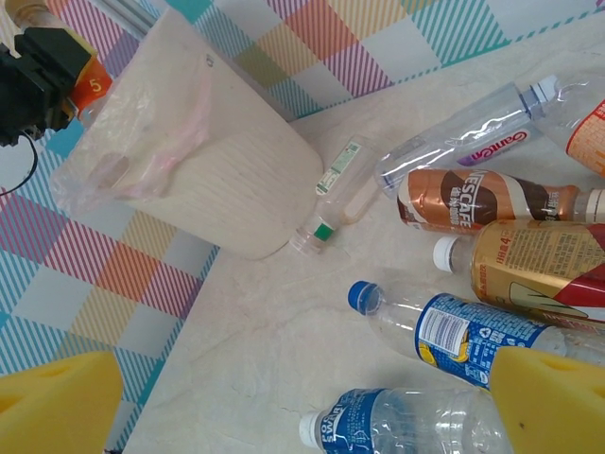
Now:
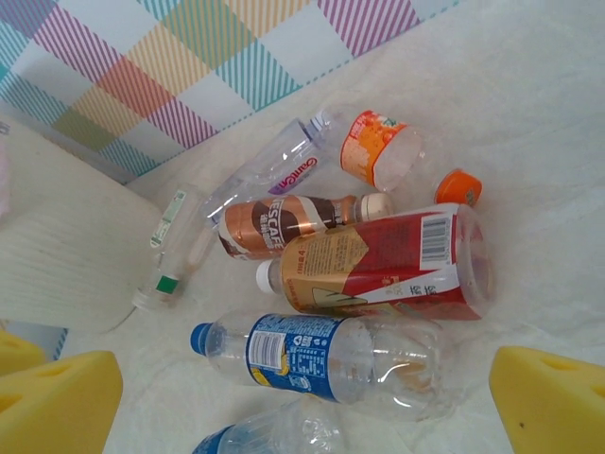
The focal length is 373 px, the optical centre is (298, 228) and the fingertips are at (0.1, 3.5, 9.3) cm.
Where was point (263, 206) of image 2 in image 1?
[456, 178]
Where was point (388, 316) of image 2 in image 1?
[601, 337]
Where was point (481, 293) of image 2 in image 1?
out of view
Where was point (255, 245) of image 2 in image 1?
[437, 217]
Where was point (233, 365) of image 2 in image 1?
[398, 333]
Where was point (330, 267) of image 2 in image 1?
[544, 266]
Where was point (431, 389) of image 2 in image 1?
out of view
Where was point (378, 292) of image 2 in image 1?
out of view
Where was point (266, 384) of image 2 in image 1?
[430, 362]
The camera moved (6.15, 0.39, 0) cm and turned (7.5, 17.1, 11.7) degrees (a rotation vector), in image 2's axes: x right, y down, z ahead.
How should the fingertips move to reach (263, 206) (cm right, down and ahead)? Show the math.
Same point in image 1: (456, 178)
Lens distortion: small
Corrected for the turn = (456, 178) rotated by (-7.5, -17.1, -11.7) degrees = (328, 211)
Parallax in x = 328 − 263 = 65 px
Pixels from centre = 328 − 298 = 30 px
Depth = (focal length × move right − pixels from centre × move ahead) ÷ parallax = (373 × 6.15 − 30 × 0) ÷ 65 = (2293.95 − 0) ÷ 65 = 2293.95 ÷ 65 = 35.3 cm
Right of the camera = (x − centre x) × depth ÷ focal length = (263 − 298) × 35.3 ÷ 373 = -3.3 cm
Down from the camera = (y − centre y) × depth ÷ focal length = (206 − 228) × 35.3 ÷ 373 = -2.1 cm
Offset = (right, down, depth) − fingertips = (-3.3, -2.1, 35.3) − (0.1, 3.5, 9.3) = (-3.4, -5.6, 26.0) cm
Between the fingers? no
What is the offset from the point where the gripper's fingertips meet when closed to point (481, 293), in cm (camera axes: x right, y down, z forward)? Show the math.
Same point in image 1: out of view, so can't triangulate
Depth ≈ 21.8 cm
Right of the camera = (x − centre x) × depth ÷ focal length = (481 − 298) × 21.8 ÷ 373 = 10.7 cm
Down from the camera = (y − centre y) × depth ÷ focal length = (293 − 228) × 21.8 ÷ 373 = 3.8 cm
Offset = (right, down, depth) − fingertips = (10.7, 3.8, 21.8) − (0.1, 3.5, 9.3) = (10.6, 0.3, 12.5) cm
Between the fingers? no
